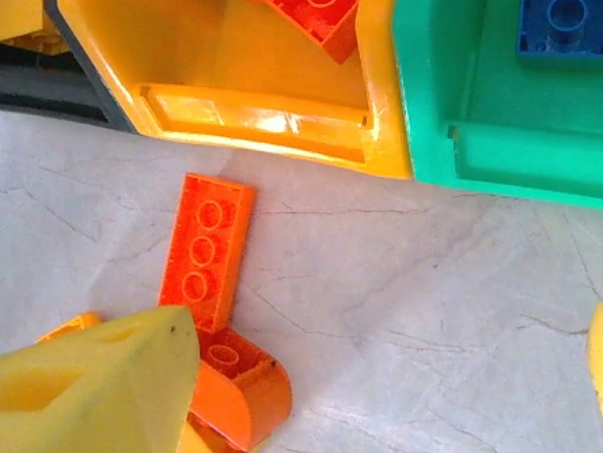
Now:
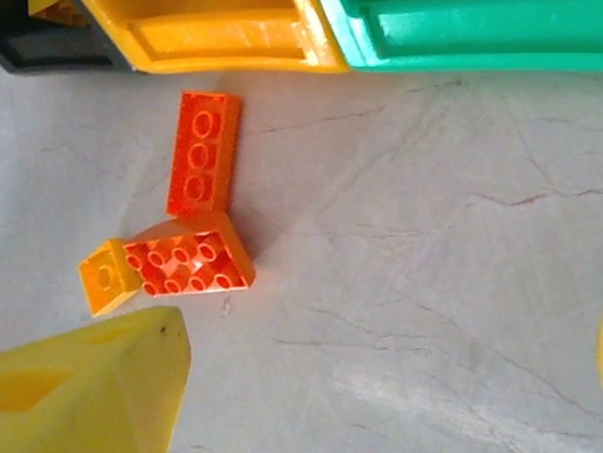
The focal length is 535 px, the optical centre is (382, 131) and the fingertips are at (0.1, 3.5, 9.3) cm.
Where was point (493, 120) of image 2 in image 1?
[554, 241]
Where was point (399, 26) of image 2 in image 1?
[487, 150]
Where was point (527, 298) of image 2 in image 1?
[579, 434]
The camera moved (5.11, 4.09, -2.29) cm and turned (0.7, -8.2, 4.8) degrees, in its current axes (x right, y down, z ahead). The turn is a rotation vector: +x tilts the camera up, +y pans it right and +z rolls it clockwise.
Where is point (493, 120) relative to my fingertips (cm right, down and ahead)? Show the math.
Same point in image 1: (554, 241)
Lens distortion: small
With the camera's turn undone = (554, 241) rotated by (-0.7, 8.2, -4.8) degrees = (653, 236)
Disparity in x = 653 - 493 = 160 px
Pixels from centre = 653 - 382 = 271 px
Depth = (focal length × move right - pixels from centre × move ahead) / disparity = (535 × 5.11 - 271 × (-2.29)) / 160 = (2733.85 - (-620.59)) / 160 = 3354.44 / 160 = 21.0 cm
Right of the camera = (x - centre x) × depth / focal length = (493 - 382) × 21.0 / 535 = 4.4 cm
Down from the camera = (y - centre y) × depth / focal length = (120 - 131) × 21.0 / 535 = -0.4 cm
Offset = (right, down, depth) - fingertips = (4.4, -0.4, 21.0) - (0.1, 3.5, 9.3) = (4.3, -3.9, 11.7) cm
If I closed now, would that point be between the fingertips? no
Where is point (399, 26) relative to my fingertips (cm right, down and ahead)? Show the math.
Same point in image 1: (487, 150)
Lens distortion: small
With the camera's turn undone = (487, 150) rotated by (-0.7, 8.2, -4.8) degrees = (571, 145)
Disparity in x = 571 - 399 = 172 px
Pixels from centre = 571 - 382 = 189 px
Depth = (focal length × move right - pixels from centre × move ahead) / disparity = (535 × 5.11 - 189 × (-2.29)) / 172 = (2733.85 - (-432.81)) / 172 = 3166.66 / 172 = 18.4 cm
Right of the camera = (x - centre x) × depth / focal length = (399 - 382) × 18.4 / 535 = 0.6 cm
Down from the camera = (y - centre y) × depth / focal length = (26 - 131) × 18.4 / 535 = -3.6 cm
Offset = (right, down, depth) - fingertips = (0.6, -3.6, 18.4) - (0.1, 3.5, 9.3) = (0.5, -7.1, 9.1) cm
If I closed now, would that point be between the fingertips? no
